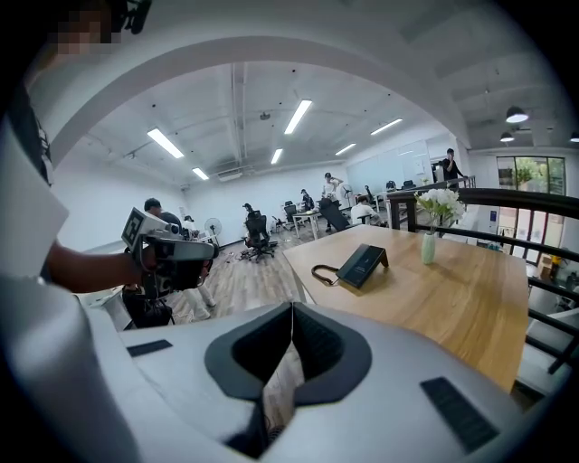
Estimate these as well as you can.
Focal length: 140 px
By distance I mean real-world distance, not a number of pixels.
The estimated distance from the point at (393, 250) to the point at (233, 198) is 5.55 meters.
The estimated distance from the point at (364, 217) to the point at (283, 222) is 3.84 meters.
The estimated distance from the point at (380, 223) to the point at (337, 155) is 4.71 meters.
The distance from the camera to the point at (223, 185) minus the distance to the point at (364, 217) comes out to 2.94 meters.
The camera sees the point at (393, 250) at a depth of 0.62 meters.
